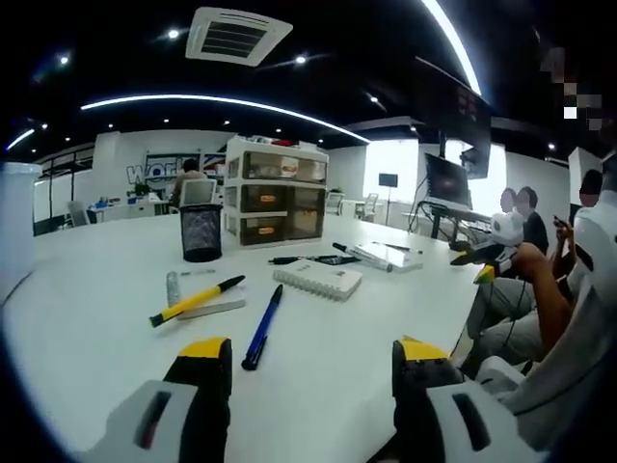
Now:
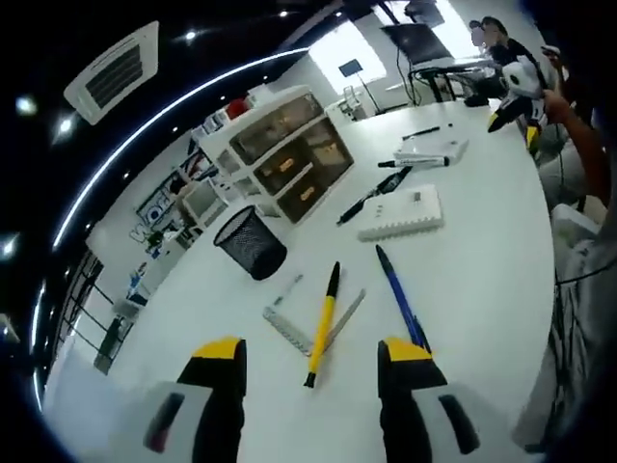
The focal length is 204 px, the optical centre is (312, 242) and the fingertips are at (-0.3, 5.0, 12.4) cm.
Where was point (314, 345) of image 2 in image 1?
[177, 305]
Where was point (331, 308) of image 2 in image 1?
[213, 294]
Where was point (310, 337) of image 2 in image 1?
[181, 300]
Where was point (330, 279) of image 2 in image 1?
[229, 279]
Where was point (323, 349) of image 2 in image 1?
[181, 311]
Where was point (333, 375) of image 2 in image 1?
[176, 334]
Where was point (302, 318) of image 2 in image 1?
[188, 289]
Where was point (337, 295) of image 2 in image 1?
[226, 292]
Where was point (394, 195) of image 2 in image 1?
[325, 266]
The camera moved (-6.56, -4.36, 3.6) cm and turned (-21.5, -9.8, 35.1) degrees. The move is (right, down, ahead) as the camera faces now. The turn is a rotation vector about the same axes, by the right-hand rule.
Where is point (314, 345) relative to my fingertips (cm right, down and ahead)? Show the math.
Match in image 1: (177, 305)
Lens distortion: too large to triangulate
Depth by eye ≈ 17.1 cm
Right of the camera ≈ 0.2 cm
Down from the camera ≈ 9.4 cm
From the fingertips = (right, down, depth) − fingertips = (0.2, 9.4, 17.1) − (-0.3, 5.0, 12.4) = (0.5, 4.4, 4.7) cm
Between the fingers? no
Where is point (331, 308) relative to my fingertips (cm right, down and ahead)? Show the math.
Match in image 1: (213, 294)
Lens distortion: too large to triangulate
Depth by eye ≈ 19.8 cm
Right of the camera ≈ 1.9 cm
Down from the camera ≈ 6.6 cm
From the fingertips = (right, down, depth) − fingertips = (1.9, 6.6, 19.8) − (-0.3, 5.0, 12.4) = (2.2, 1.6, 7.4) cm
Between the fingers? no
